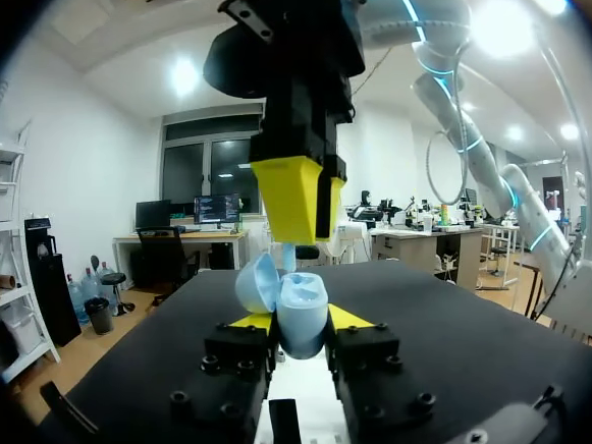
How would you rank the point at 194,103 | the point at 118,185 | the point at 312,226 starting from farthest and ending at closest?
the point at 194,103 > the point at 118,185 > the point at 312,226

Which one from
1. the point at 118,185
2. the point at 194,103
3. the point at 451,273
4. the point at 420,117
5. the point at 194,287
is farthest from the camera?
the point at 420,117

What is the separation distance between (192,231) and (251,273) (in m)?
2.299

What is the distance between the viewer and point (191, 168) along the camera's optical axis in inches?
109.14

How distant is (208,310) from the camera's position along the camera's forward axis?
1.206ft

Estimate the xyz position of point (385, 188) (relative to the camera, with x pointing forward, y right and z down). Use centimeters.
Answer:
(262.2, 117.4, -43.9)

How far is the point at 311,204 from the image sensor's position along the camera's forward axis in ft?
0.296

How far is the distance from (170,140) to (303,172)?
3514 mm

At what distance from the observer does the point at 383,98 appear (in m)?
2.443

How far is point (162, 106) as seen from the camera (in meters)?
2.239

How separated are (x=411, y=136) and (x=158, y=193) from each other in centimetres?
380.4

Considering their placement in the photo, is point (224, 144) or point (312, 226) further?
point (224, 144)

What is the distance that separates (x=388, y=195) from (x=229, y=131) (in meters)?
2.375

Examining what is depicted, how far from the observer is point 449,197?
272.5cm

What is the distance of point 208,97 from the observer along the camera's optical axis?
7.620 feet

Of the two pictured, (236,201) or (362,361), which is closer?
(362,361)

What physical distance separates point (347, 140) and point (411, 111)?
122.5 cm

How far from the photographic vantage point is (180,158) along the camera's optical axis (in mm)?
2757

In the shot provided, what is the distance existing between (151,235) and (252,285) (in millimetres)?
1833

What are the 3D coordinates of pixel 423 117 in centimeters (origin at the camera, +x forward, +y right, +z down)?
(265.3, 199.3, -166.2)

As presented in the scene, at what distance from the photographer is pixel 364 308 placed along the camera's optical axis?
362mm

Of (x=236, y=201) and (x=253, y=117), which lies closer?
(x=236, y=201)

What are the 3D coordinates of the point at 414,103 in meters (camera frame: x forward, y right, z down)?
(2.443, 1.718, -1.755)
